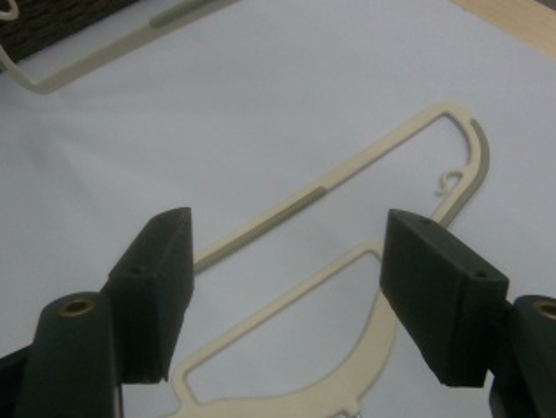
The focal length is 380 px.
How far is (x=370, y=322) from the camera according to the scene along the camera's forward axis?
0.235 meters

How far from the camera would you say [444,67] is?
0.341m

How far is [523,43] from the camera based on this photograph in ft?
1.175

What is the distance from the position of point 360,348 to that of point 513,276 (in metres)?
0.110

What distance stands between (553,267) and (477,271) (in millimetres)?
229

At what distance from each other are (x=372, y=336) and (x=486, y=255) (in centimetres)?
9.5

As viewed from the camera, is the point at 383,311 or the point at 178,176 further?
the point at 178,176

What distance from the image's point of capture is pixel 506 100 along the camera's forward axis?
32.3 centimetres

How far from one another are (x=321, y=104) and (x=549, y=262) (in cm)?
19.5

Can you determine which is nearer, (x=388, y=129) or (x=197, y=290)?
(x=197, y=290)

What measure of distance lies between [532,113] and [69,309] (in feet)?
1.183

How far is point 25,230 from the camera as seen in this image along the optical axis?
0.260 m

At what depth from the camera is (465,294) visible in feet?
0.235

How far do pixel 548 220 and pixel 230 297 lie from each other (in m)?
0.221

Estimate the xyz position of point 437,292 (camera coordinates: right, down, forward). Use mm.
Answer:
(32, 17, 79)

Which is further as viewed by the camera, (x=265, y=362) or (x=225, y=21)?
(x=225, y=21)

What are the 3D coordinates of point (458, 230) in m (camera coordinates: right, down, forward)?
(0.121, 0.015, 0.265)

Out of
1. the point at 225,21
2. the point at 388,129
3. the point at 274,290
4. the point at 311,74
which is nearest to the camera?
the point at 274,290

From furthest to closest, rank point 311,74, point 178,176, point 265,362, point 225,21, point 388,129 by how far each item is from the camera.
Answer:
point 225,21, point 311,74, point 388,129, point 178,176, point 265,362

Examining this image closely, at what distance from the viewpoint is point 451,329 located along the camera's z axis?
0.243 feet

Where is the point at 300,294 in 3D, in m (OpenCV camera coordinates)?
(0.014, 0.054, 0.243)

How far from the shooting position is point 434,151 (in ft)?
0.975

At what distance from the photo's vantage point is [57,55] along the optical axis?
34.5 cm
